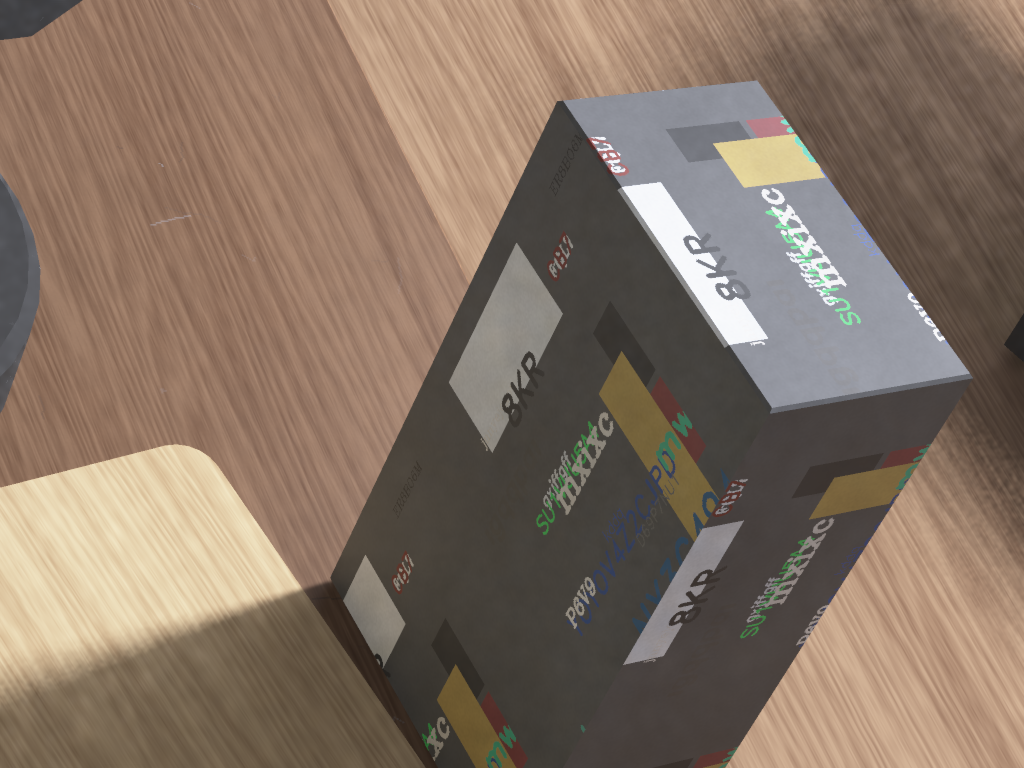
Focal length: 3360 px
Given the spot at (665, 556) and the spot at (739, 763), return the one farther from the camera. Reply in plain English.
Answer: Of the spot at (665, 556) and the spot at (739, 763), the one farther from the camera is the spot at (739, 763).
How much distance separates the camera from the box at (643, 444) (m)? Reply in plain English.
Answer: The box at (643, 444) sits 0.735 m from the camera.
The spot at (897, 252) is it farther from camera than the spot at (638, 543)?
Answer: Yes
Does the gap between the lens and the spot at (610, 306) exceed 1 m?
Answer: No
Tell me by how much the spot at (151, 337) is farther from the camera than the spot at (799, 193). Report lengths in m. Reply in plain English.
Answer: The depth gap between the spot at (799, 193) and the farther spot at (151, 337) is 0.143 m.
